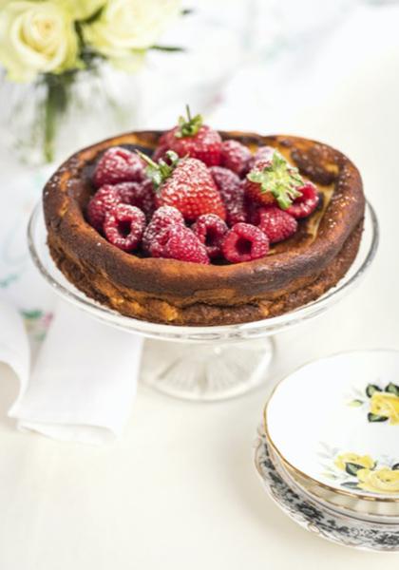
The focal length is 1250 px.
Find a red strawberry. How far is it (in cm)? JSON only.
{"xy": [185, 186], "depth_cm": 67.8}
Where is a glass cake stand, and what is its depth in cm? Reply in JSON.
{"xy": [201, 347], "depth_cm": 78.4}
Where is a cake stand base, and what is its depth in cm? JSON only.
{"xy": [206, 368], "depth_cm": 77.4}
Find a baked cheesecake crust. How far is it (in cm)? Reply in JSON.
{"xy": [209, 282], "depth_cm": 65.5}
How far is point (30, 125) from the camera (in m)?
0.95
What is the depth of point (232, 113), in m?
0.98
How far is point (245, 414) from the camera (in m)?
0.72
